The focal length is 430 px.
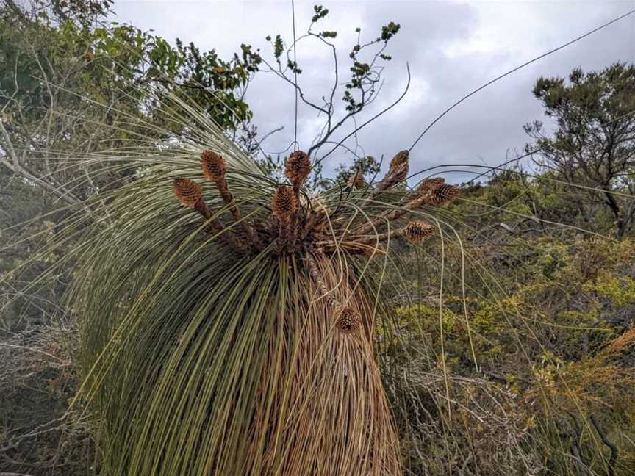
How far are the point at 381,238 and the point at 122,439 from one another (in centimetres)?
44

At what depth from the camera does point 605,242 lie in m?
2.13

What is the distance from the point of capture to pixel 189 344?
0.56m

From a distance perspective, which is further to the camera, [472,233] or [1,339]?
[1,339]

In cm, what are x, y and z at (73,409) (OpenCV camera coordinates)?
(-72, 51, 127)

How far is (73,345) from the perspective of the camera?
1.16 m

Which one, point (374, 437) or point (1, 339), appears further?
point (1, 339)

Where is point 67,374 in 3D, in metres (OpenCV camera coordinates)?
(-0.71, 0.39, 1.21)

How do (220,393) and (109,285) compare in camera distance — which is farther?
(109,285)

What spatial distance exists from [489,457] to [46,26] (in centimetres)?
250

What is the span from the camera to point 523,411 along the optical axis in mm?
1184

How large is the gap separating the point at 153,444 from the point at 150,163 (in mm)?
396

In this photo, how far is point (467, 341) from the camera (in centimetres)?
157

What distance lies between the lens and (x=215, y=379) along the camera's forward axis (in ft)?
1.53

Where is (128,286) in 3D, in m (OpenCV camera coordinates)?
(-0.28, 0.07, 0.63)

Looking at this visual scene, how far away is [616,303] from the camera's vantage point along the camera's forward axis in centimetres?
193

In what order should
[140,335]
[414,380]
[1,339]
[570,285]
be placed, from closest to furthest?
[140,335]
[414,380]
[1,339]
[570,285]

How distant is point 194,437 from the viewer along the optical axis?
0.45m

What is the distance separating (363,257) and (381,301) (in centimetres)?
8

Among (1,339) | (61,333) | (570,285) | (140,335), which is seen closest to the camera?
(140,335)

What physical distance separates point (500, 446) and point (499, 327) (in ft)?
2.24

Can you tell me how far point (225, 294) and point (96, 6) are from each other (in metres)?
2.61

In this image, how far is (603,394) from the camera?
5.69ft
